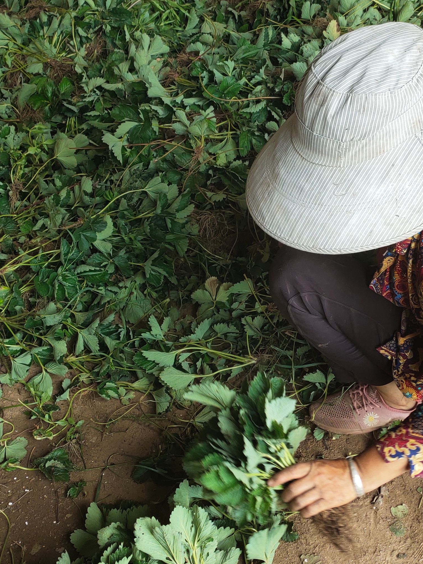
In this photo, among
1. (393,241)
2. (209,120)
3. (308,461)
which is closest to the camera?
(393,241)

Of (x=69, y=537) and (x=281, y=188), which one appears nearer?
(x=281, y=188)

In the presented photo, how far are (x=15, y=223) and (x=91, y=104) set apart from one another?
54 cm

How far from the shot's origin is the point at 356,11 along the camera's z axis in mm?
2799

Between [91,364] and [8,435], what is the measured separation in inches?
12.6

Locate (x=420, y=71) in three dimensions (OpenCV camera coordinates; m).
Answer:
(0.34, -0.34, 1.19)

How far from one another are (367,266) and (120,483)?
92cm

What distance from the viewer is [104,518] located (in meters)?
1.93

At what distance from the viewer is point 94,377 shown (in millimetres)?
2302

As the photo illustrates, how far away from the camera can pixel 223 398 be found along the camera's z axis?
1.82 meters

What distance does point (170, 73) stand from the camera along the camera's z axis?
2.74 metres

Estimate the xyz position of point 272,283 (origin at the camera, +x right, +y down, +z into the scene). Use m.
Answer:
(0.16, 0.01, 1.91)

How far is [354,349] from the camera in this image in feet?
6.48

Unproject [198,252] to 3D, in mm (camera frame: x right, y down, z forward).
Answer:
(-39, -96, 2473)

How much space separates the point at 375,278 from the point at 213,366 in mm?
815

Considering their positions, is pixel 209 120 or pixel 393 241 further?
pixel 209 120

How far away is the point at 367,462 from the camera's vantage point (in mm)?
1495

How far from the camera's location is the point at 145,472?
208 centimetres

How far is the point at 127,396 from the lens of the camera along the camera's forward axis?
227 centimetres

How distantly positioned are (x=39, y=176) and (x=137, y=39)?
71cm

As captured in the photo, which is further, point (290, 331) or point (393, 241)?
point (290, 331)

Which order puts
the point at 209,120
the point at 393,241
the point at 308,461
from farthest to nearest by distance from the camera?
1. the point at 209,120
2. the point at 308,461
3. the point at 393,241

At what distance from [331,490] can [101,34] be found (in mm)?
2153
